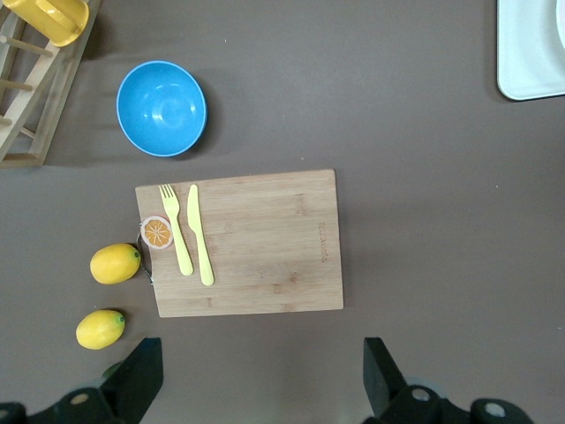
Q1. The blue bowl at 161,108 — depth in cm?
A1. approx. 53.6 centimetres

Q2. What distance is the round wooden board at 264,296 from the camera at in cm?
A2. not in the image

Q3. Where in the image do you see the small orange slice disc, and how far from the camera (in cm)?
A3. 156,231, 57.8 centimetres

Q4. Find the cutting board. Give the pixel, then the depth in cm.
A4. 243,243, 57.6 centimetres

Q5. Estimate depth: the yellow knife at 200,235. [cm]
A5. approx. 57.6 centimetres

